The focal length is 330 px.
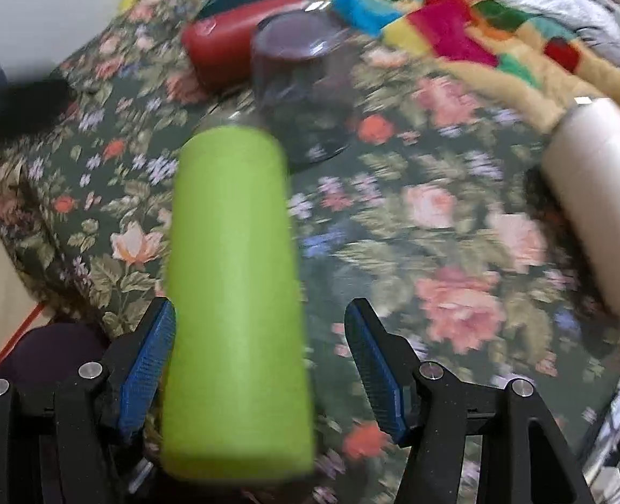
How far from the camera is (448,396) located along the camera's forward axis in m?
0.072

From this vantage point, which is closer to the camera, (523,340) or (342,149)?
(523,340)

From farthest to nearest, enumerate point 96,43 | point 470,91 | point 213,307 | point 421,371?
point 96,43 → point 470,91 → point 213,307 → point 421,371

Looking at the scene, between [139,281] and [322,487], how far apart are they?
163 mm

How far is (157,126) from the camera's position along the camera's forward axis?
0.789 feet

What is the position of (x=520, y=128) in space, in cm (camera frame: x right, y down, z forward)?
(19.0, -9.9, 23.5)

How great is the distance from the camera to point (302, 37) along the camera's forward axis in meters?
0.156

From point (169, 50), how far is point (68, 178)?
181 mm

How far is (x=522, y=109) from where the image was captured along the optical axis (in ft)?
1.205

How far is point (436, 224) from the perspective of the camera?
202 millimetres

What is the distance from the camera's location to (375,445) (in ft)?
0.505

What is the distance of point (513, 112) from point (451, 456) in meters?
0.294

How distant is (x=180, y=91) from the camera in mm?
257

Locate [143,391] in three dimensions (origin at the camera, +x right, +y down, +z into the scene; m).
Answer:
(-0.042, 0.038, 0.075)

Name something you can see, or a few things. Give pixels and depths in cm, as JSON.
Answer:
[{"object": "green cup", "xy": [234, 298], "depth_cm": 11.7}]

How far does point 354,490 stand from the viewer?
144 mm

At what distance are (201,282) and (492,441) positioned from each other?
0.109 metres
